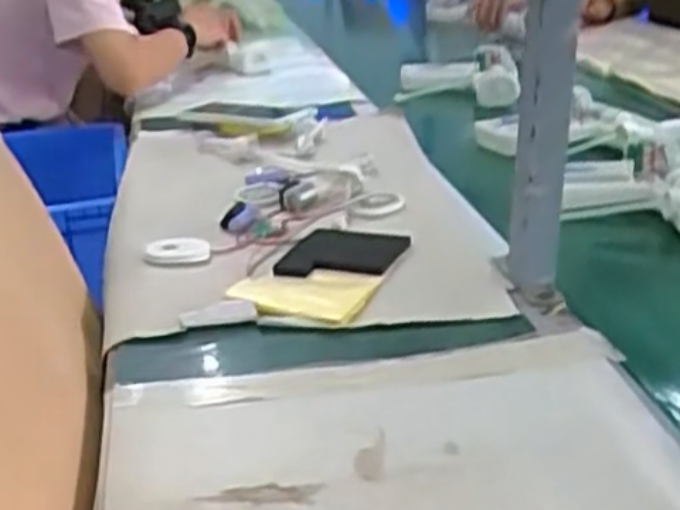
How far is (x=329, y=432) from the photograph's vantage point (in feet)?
1.88

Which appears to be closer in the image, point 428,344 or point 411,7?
point 428,344

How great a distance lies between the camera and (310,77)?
1.65 meters

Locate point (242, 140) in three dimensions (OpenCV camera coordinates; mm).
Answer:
(-118, -139, 1174)

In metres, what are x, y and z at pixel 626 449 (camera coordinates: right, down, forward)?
(0.162, 0.110, 0.542)

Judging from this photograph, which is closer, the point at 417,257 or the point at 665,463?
the point at 665,463

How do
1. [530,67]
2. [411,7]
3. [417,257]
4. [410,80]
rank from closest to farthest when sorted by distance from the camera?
[530,67] < [417,257] < [410,80] < [411,7]

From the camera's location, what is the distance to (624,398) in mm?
589

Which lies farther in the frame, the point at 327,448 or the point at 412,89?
the point at 412,89

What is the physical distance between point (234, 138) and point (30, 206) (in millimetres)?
464

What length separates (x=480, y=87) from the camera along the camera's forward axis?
4.761 feet

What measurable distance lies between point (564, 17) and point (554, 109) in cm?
6.8

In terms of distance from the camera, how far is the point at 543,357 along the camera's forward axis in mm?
652

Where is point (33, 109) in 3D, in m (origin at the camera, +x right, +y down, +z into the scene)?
(-0.530, -0.251, 1.663)

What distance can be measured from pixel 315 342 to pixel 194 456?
0.17 metres

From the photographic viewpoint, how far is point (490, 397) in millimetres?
614

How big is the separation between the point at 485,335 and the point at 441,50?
167.9cm

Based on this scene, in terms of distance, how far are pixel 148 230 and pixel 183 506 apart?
42.0cm

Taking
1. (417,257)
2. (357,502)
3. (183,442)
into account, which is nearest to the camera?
(357,502)

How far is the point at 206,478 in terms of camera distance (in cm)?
53.4

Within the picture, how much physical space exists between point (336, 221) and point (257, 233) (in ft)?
0.25

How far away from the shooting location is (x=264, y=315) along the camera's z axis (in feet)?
2.35

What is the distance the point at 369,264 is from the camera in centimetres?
81.9
